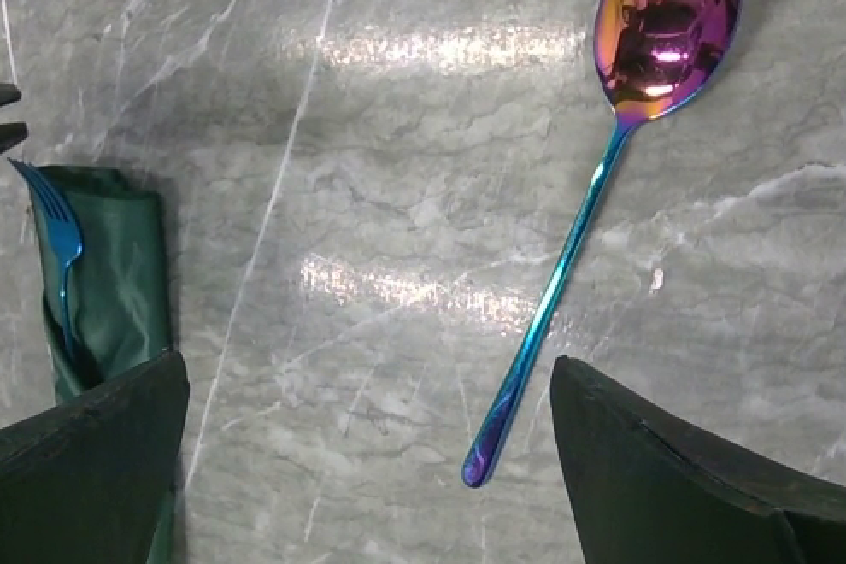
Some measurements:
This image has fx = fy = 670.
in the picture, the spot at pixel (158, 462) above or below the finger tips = Below
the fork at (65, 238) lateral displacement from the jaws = Left by 16.0 cm
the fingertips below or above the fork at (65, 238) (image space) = Below
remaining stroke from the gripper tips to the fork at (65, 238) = 15.5 cm
